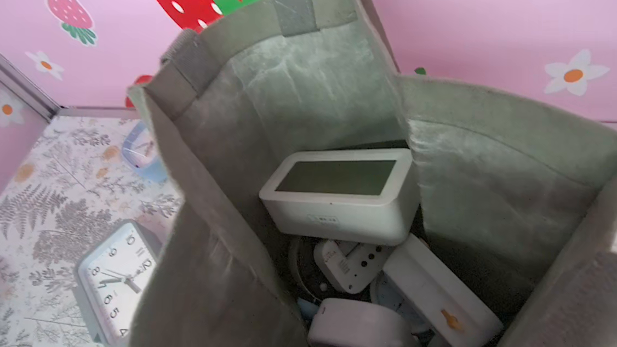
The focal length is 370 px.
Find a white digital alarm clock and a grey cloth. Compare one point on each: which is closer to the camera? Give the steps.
White digital alarm clock: at (340, 194), depth: about 30.3 cm
Grey cloth: at (526, 173), depth: about 17.6 cm
Depths: 17.6 < 30.3
Answer: grey cloth
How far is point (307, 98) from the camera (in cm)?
31.8
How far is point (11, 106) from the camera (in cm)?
71.2
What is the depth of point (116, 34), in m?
0.56
